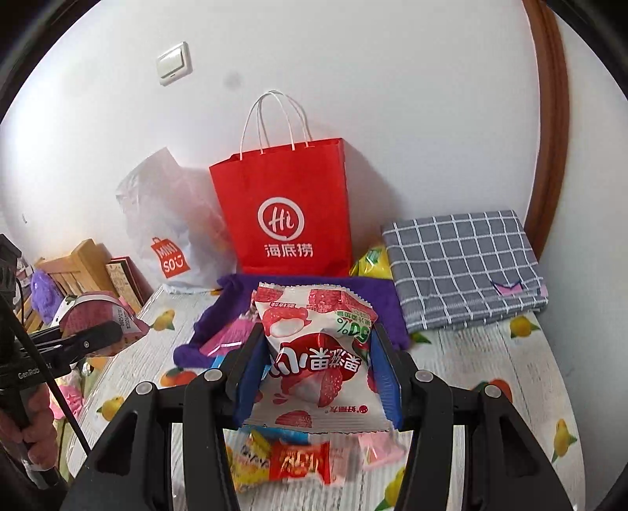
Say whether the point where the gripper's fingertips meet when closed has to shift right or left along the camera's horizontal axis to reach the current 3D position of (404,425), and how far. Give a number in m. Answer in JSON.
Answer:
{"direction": "right", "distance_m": 0.027}

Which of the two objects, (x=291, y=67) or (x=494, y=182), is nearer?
(x=291, y=67)

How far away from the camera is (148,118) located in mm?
389

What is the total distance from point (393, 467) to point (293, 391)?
23.3 centimetres

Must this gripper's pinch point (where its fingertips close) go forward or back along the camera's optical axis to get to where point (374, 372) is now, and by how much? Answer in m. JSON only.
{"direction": "back", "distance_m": 0.028}

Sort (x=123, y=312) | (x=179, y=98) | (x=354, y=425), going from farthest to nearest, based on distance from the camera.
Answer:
(x=179, y=98) → (x=123, y=312) → (x=354, y=425)

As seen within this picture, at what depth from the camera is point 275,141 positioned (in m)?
0.424

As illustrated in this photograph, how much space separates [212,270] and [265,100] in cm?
36.4

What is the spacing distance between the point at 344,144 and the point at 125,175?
1.982ft

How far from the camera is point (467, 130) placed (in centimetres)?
35.3

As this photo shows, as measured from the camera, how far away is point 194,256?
0.448 meters

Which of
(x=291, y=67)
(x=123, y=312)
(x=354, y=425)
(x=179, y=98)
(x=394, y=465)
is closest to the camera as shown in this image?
(x=354, y=425)

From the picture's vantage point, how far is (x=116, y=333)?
143mm

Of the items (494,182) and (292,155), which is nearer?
(292,155)

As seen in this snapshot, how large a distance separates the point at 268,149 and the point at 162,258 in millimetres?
337

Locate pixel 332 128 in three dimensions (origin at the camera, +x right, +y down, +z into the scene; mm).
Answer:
(25, -259, 401)

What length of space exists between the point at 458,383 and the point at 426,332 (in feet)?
0.345

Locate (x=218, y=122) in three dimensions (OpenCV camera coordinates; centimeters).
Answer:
(-20.8, -29.8, 40.2)

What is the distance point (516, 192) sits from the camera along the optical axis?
40.1 centimetres

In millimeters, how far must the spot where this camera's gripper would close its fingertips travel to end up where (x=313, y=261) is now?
331

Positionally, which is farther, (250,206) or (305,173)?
(250,206)

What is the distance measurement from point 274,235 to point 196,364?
10.63 inches

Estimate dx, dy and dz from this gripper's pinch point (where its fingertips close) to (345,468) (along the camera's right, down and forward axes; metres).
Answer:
(0.029, 0.195, 0.078)

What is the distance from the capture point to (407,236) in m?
0.454

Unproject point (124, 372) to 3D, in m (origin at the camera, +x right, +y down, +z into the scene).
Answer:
(-0.397, 0.214, 0.337)

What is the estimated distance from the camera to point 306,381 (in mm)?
99

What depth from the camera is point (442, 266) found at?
0.414 meters
